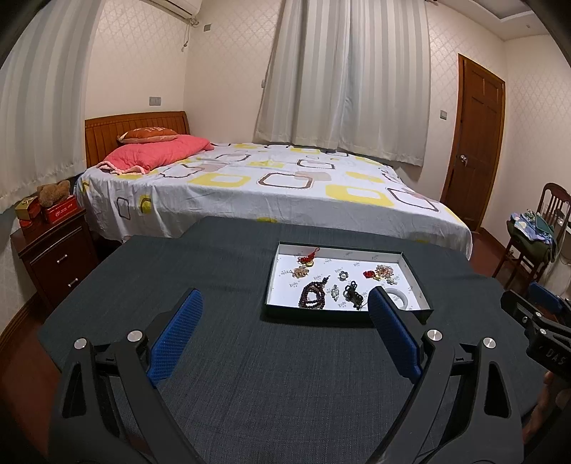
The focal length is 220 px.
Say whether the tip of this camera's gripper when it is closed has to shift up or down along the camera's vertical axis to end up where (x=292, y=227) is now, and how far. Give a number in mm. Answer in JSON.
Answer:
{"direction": "up", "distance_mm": 43}

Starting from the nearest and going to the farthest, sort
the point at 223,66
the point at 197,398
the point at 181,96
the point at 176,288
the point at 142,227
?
the point at 197,398 < the point at 176,288 < the point at 142,227 < the point at 223,66 < the point at 181,96

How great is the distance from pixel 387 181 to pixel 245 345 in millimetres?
1144

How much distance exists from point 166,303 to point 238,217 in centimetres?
45.0

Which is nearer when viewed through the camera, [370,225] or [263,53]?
[370,225]

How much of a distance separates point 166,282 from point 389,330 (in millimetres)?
451

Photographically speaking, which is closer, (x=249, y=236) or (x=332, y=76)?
(x=249, y=236)

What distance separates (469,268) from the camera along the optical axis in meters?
0.52

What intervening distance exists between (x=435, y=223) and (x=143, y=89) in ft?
7.35

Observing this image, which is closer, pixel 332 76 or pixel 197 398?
pixel 197 398

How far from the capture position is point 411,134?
170.1 centimetres

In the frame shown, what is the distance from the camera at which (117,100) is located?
108.3cm

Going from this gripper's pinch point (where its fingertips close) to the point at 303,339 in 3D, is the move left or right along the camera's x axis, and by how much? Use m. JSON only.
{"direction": "right", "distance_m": 0.030}

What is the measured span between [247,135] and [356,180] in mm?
1434

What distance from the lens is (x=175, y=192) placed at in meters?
0.80

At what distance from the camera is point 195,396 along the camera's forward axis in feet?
0.71

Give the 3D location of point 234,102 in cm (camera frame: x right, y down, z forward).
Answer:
(-51.7, -128.1, 189.7)

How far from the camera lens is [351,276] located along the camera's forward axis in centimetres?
47.9

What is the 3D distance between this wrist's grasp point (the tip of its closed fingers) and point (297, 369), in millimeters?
226

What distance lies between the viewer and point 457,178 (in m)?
1.82

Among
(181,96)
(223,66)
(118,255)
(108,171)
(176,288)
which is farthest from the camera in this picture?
(181,96)

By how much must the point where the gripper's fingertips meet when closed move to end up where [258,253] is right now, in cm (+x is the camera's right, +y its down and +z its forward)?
(-6.6, 2.2, 40.9)

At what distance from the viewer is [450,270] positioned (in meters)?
0.51

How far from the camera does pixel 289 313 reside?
354mm

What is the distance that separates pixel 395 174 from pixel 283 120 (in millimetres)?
1111

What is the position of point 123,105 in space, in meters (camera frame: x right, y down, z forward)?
(-1.282, -0.983, 1.165)

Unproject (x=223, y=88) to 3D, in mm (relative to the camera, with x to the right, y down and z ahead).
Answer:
(-631, -1437, 1832)
